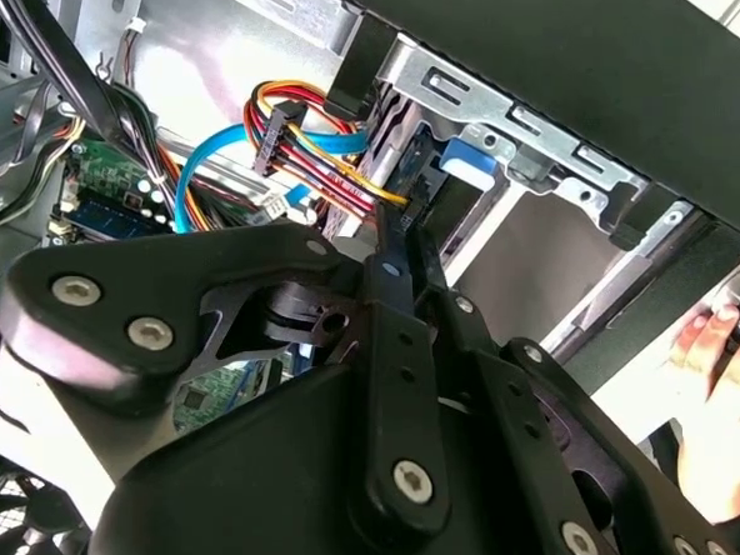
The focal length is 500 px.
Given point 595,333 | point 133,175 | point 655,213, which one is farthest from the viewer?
point 133,175

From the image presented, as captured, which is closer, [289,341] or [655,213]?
[289,341]

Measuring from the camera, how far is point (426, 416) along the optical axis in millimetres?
78

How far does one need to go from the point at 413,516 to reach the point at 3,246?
35.9cm

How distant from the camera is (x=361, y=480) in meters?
0.065

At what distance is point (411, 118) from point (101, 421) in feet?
0.433

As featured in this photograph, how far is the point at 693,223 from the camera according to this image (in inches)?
5.69

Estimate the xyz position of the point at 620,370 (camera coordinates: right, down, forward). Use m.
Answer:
(0.086, 0.032, 0.171)

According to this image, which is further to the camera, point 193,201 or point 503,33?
point 193,201

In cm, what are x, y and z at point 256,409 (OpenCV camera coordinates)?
(-1.7, 2.0, 7.3)

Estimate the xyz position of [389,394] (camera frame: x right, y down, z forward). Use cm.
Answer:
(0.3, 1.9, 7.9)

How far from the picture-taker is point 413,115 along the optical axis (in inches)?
6.56

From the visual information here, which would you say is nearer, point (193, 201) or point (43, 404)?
point (43, 404)

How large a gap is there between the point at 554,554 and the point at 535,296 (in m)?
0.169

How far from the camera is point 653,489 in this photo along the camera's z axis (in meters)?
0.091

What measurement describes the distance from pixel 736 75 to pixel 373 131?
0.128 m

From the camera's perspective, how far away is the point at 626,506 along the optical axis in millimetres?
91

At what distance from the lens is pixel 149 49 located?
276mm

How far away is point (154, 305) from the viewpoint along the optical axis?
7.6 centimetres

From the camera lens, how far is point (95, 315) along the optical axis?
0.227 ft

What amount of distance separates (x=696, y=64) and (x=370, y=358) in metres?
0.106

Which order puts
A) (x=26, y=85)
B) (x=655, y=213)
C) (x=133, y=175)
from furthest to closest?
(x=133, y=175) > (x=26, y=85) > (x=655, y=213)

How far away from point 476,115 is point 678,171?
56 mm
